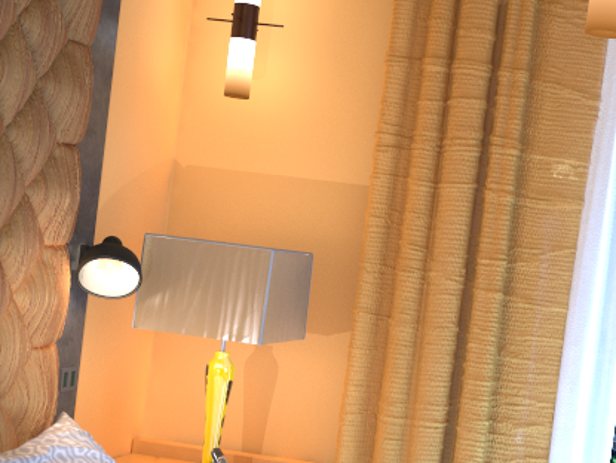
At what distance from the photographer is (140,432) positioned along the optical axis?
192 inches

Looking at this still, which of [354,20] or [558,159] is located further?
[354,20]

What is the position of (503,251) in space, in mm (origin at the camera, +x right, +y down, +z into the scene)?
(652, 65, 4361)

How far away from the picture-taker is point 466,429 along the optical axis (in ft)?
14.3

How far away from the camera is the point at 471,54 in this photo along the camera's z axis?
440 centimetres

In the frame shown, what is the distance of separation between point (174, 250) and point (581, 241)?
1.33 m

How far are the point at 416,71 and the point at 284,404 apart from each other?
1.27 m

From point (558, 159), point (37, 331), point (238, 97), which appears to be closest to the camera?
point (37, 331)

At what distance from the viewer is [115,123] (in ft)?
14.4

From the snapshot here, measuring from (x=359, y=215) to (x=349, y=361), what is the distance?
55 centimetres

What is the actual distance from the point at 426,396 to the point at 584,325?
0.58 metres

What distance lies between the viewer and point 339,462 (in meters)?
4.48

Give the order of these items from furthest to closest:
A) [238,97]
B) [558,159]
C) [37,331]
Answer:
[238,97] > [558,159] > [37,331]

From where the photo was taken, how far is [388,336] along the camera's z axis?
449cm

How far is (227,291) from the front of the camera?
4.10m

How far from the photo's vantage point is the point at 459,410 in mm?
4399

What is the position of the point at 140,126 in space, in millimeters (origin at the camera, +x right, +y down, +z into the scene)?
(-559, -350, 4594)

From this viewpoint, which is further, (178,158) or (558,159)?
(178,158)

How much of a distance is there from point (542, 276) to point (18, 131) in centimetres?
176

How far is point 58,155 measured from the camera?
3.88 metres

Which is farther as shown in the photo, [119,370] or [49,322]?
[119,370]

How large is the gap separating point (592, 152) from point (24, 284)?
73.7 inches

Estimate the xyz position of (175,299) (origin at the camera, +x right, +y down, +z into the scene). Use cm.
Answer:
(-40, 21, 414)
